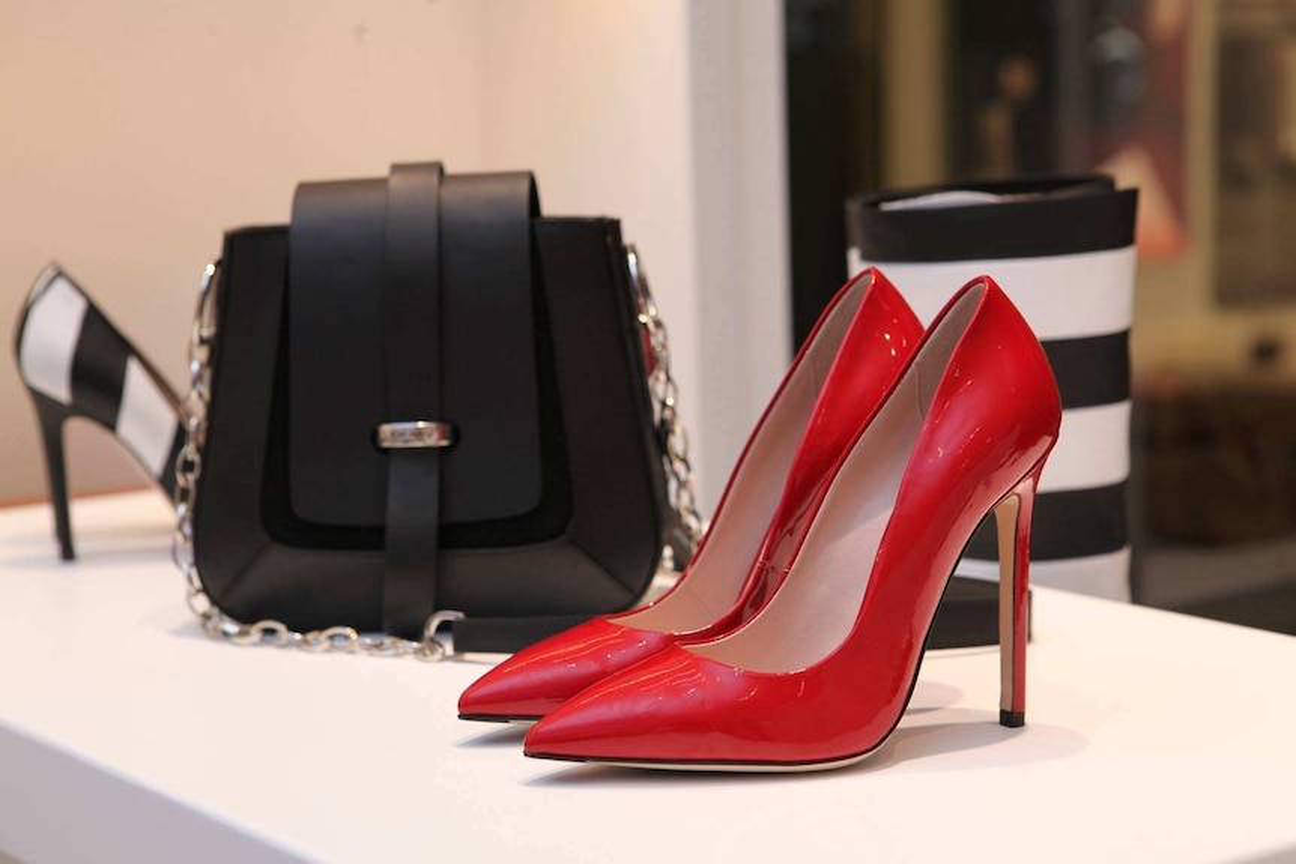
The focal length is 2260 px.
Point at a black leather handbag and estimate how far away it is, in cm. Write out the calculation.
Pixel: (426, 424)
Edge pixels: (178, 483), (665, 361)
Size in pixels = √((665 - 178)² + (483 - 361)²) = 502 px
Physical size ≈ 24.5 cm
Depth = focal length · physical size / size in pixels = 2260 · 24.5 / 502 = 110.3 cm
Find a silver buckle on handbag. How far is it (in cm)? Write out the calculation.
Pixel: (414, 435)
Edge pixels: (373, 436), (453, 433)
Size in pixels = √((453 - 373)² + (436 - 433)²) = 80 px
Physical size ≈ 3.9 cm
Depth = focal length · physical size / size in pixels = 2260 · 3.9 / 80 = 110.2 cm
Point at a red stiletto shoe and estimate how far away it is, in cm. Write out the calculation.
Pixel: (854, 576)
Edge pixels: (678, 765), (1048, 368)
Size in pixels = √((1048 - 678)² + (765 - 368)²) = 543 px
Physical size ≈ 21.3 cm
Depth = focal length · physical size / size in pixels = 2260 · 21.3 / 543 = 88.7 cm
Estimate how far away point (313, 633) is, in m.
1.097
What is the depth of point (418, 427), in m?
1.091
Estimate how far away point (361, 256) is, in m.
1.111
